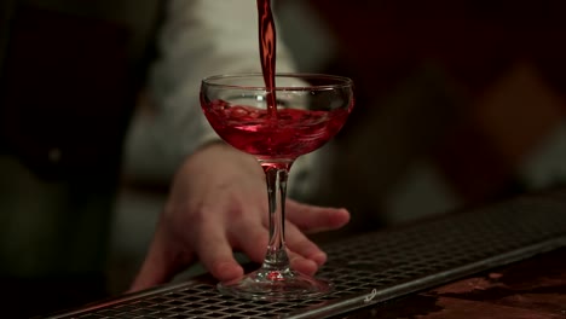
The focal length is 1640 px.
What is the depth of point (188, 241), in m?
1.135
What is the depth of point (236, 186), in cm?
115.0
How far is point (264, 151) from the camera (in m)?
1.012
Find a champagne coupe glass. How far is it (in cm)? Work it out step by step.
Pixel: (276, 156)
Edge pixels: (273, 299), (278, 74)
Size in pixels = √((278 − 273)² + (299 − 74)²) = 225 px
True size ≈ 13.8 cm
Depth = focal length × true size ÷ size in pixels = 1640 × 13.8 ÷ 225 = 100.6 cm
